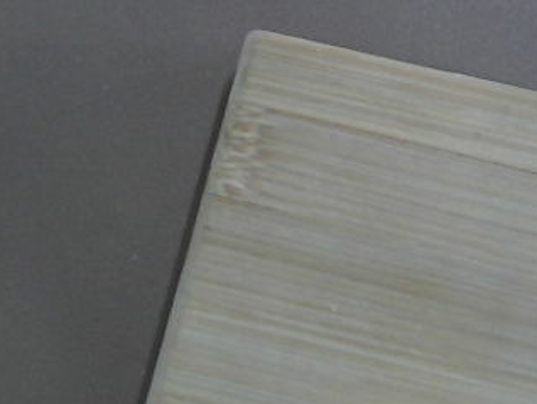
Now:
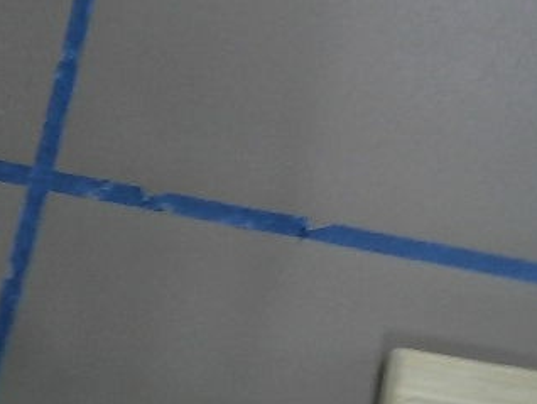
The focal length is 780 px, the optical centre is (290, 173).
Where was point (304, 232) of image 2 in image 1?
out of view
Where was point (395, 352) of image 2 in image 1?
[248, 37]
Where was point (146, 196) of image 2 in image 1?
out of view
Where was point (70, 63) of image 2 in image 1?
out of view
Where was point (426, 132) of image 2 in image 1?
out of view
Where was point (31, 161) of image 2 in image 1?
out of view
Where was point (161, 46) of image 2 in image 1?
out of view
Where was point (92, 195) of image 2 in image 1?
out of view
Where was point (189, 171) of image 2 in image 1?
out of view
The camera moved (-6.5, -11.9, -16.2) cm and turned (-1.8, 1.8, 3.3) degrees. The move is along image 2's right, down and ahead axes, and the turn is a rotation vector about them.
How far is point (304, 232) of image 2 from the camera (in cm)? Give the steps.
Same point in image 1: out of view, so can't triangulate
Depth by eye ≈ 37.0 cm
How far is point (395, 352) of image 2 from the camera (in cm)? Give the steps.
Same point in image 1: (248, 37)
Lens distortion: small
Corrected for the turn = (248, 37) rotated by (1.8, -1.8, -3.3) degrees = (215, 15)
Disparity in y = 15 − 352 = -337 px
Pixels from centre = 15 − 173 = -158 px
Depth = (focal length × move down − pixels from centre × move ahead) ÷ disparity = (780 × (-11.9) − (-158) × (-16.2)) ÷ (-337) = (-9282 − 2559.6) ÷ (-337) = -11841.6 ÷ (-337) = 35.1 cm
